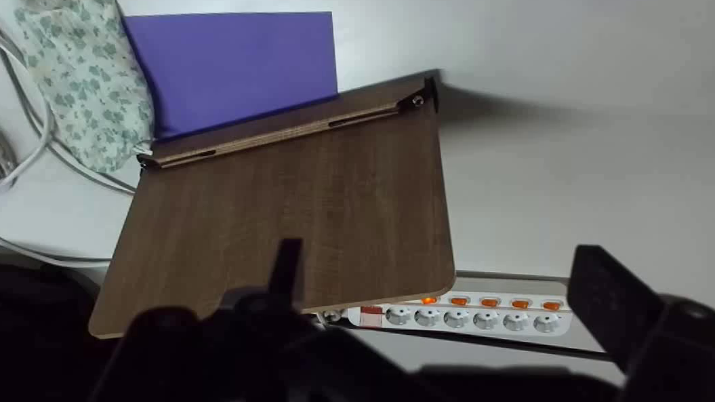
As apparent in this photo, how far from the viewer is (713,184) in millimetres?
628

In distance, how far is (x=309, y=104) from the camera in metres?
0.628

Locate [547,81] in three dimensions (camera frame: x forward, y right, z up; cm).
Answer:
(58.2, 22.0, 13.8)

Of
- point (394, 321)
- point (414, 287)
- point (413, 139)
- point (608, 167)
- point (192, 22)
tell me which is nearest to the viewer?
point (414, 287)

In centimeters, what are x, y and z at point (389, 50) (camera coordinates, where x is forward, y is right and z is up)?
(58.3, 3.7, 17.6)

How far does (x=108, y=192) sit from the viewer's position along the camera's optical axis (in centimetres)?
74.2

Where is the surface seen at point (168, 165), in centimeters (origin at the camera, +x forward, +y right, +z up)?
(64.8, -24.9, 4.7)

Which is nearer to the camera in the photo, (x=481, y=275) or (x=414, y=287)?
(x=414, y=287)

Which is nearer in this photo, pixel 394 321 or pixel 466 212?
pixel 466 212

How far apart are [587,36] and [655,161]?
0.613 feet

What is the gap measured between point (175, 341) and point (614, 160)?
0.640m

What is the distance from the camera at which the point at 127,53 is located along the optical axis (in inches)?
23.76

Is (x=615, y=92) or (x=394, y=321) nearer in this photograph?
(x=615, y=92)

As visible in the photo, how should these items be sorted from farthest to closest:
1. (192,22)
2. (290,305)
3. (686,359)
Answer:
1. (192,22)
2. (290,305)
3. (686,359)

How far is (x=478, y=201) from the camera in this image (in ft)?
2.232

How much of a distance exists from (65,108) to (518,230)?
0.645 m

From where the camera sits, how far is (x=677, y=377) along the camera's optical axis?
8.8 cm

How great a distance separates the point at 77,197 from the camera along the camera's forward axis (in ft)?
2.482

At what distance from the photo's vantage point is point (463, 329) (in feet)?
2.534

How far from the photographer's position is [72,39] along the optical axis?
0.593m

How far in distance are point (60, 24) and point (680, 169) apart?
30.36 inches

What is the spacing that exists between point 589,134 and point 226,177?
0.447 metres

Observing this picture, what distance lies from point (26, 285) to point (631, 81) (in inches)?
36.69
